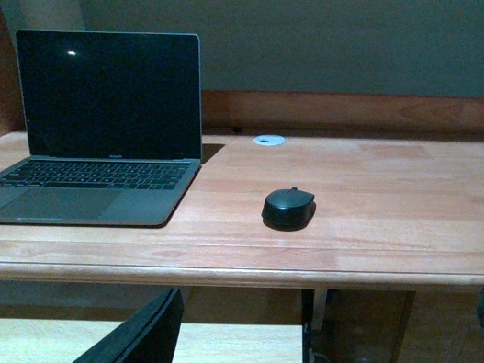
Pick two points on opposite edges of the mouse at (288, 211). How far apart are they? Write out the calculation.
True span ≈ 5.4 cm
Edge pixels: (288, 189), (288, 230)
Span in the image = 230 − 189 = 41 px
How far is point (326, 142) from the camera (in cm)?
72.2
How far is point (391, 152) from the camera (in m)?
0.685
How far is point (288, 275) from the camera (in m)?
0.366
